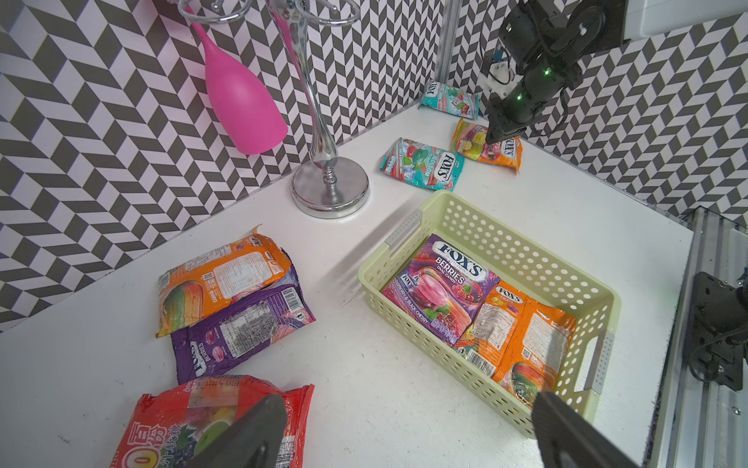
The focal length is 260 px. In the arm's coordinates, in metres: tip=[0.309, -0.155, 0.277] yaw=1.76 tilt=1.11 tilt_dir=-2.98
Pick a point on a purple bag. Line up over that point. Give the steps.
Purple bag: pixel (240, 330)
Spot straight below the gripper: (382, 440)
Offset right in the picture ≈ -0.189 m
Offset up in the picture ≈ 0.109 m
Picture right, in the arm's axes = (cos(yaw), sin(yaw)) = (cos(1.76), sin(1.76)) = (-0.188, 0.982)
Picture up, in the arm's axes = (-sin(yaw), cos(yaw)) = (-0.982, -0.188)
Move = offset right * picture right + offset up * picture up = -0.189 * (-0.188, 0.982) + 0.109 * (-0.982, -0.188) = (-0.072, -0.206) m
Target = tip + move = (0.309, -0.155) + (-0.072, -0.206) = (0.237, -0.361) m
Length of the move = sqrt((-0.072)^2 + (-0.206)^2) = 0.218 m
Already lined up (within 0.02 m)? 0.218 >= 0.02, so no
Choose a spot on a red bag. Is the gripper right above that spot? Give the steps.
Red bag: pixel (180, 420)
Spot straight below the gripper: (382, 440)
Offset right in the picture ≈ -0.201 m
Offset up in the picture ≈ 0.013 m
Picture right, in the arm's axes = (cos(yaw), sin(yaw)) = (cos(1.76), sin(1.76)) = (-0.188, 0.982)
Picture up, in the arm's axes = (-sin(yaw), cos(yaw)) = (-0.982, -0.188)
Move = offset right * picture right + offset up * picture up = -0.201 * (-0.188, 0.982) + 0.013 * (-0.982, -0.188) = (0.025, -0.200) m
Target = tip + move = (0.309, -0.155) + (0.025, -0.200) = (0.334, -0.355) m
Length of the move = sqrt(0.025^2 + (-0.200)^2) = 0.202 m
Lined up (within 0.02 m)? 0.202 >= 0.02, so no
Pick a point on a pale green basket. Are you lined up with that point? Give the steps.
Pale green basket: pixel (523, 264)
Spot straight below the gripper: (382, 440)
Offset right in the picture ≈ 0.210 m
Offset up in the picture ≈ 0.208 m
Picture right, in the arm's axes = (cos(yaw), sin(yaw)) = (cos(1.76), sin(1.76)) = (-0.188, 0.982)
Picture up, in the arm's axes = (-sin(yaw), cos(yaw)) = (-0.982, -0.188)
Move = offset right * picture right + offset up * picture up = 0.210 * (-0.188, 0.982) + 0.208 * (-0.982, -0.188) = (-0.244, 0.167) m
Target = tip + move = (0.309, -0.155) + (-0.244, 0.167) = (0.065, 0.012) m
Length of the move = sqrt((-0.244)^2 + 0.167^2) = 0.296 m
Lined up (within 0.02 m)? 0.296 >= 0.02, so no
